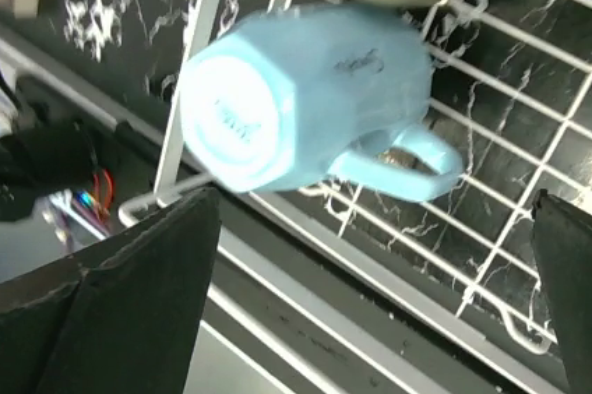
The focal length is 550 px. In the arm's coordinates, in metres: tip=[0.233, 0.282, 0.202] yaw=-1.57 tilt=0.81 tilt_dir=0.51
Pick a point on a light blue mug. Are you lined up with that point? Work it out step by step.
Light blue mug: pixel (296, 101)
Where the gripper would land, going straight down: (527, 115)
Error right in the image ≈ -0.050 m
Error up in the image ≈ 0.023 m
Image right, in the arm's axes = (cos(yaw), sin(yaw)) = (cos(-1.57), sin(-1.57)) = (0.001, -1.000)
Image up, in the arm's axes = (-sin(yaw), cos(yaw)) = (1.000, 0.001)
Move = error right × image right + error up × image up = -0.050 × (0.001, -1.000) + 0.023 × (1.000, 0.001) = (0.023, 0.050) m
Target = tip + move = (0.233, 0.282) + (0.023, 0.050) = (0.256, 0.332) m
Distance to move = √(0.023² + 0.050²) = 0.055 m
Lined up (within 0.02 m)? 0.055 ≥ 0.02, so no
